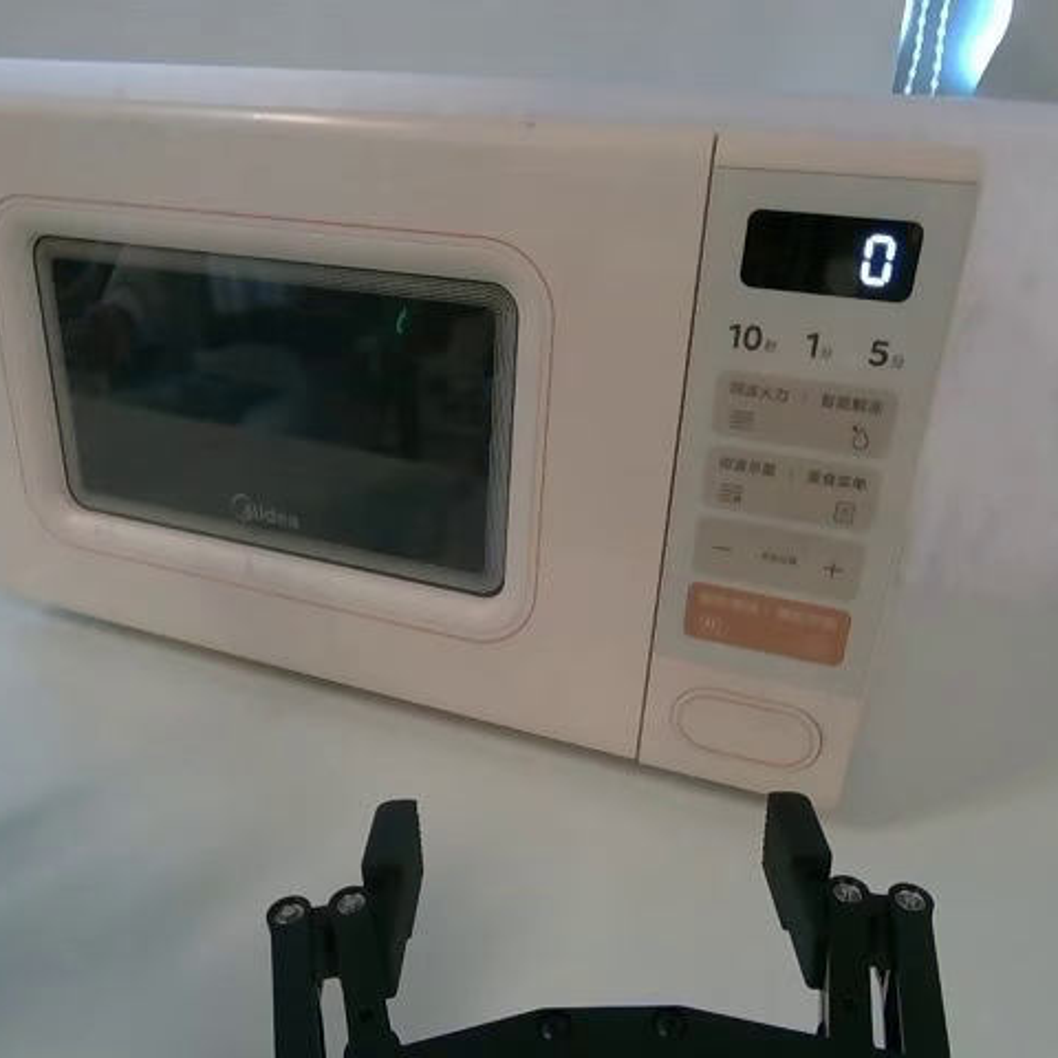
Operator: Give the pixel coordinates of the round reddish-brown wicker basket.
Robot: I can't see the round reddish-brown wicker basket here.
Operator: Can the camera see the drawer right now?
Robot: No
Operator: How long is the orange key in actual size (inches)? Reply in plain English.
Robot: I'd say 2.3 inches.
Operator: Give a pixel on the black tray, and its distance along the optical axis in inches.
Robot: There isn't a black tray in this view.
